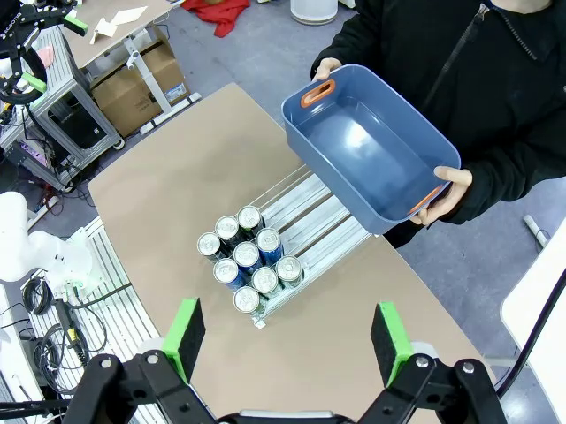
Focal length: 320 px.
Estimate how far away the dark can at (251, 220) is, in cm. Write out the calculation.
Real size ~ 5.1 cm
Endpoints: (241, 226), (262, 216)
Apparent size = sqrt((262 - 241)**2 + (226 - 216)**2) = 23 px
Depth = focal length * real size / apparent size = 320 * 5.1 / 23 = 71.0 cm
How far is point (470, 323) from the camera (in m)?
1.482
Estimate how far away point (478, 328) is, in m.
1.466
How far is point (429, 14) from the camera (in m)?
0.437
